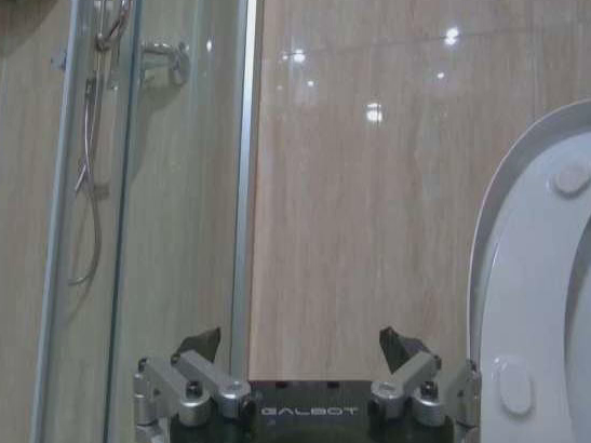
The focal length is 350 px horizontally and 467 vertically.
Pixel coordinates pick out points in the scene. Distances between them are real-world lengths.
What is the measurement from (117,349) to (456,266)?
616 mm

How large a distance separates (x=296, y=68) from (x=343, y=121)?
0.153m

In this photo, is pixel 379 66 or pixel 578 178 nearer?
pixel 578 178

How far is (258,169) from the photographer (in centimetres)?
84.8

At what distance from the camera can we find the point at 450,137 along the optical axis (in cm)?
74.4

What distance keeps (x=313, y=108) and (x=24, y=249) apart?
2.886 feet

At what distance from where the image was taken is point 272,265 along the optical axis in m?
0.814

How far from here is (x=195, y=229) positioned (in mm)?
643

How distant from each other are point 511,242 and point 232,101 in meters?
0.581

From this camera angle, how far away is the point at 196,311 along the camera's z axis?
65.0 centimetres

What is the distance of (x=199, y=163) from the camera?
0.659 m

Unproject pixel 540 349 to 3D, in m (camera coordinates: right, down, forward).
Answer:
(0.266, 0.105, 0.381)

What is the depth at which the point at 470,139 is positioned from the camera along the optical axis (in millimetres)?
732

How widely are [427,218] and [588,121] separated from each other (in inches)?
11.83

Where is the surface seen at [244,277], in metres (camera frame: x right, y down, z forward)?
(-0.117, 0.095, 0.791)

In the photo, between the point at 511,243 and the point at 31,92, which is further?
the point at 31,92

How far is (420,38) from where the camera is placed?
30.33 inches

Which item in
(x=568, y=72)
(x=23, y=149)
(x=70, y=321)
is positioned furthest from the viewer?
(x=23, y=149)

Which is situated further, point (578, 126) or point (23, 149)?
point (23, 149)

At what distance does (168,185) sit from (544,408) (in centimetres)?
53.4

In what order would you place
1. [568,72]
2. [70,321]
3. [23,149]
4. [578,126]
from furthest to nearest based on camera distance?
[23,149]
[568,72]
[578,126]
[70,321]

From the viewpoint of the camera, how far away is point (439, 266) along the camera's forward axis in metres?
0.714

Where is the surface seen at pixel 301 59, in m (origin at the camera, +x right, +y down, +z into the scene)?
(0.014, -0.290, 0.843)
